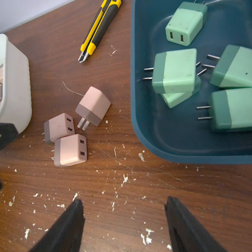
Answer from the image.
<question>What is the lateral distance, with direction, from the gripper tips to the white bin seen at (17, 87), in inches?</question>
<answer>Left by 8.8 in.</answer>
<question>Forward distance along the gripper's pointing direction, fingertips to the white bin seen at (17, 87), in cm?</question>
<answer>24.1 cm.</answer>
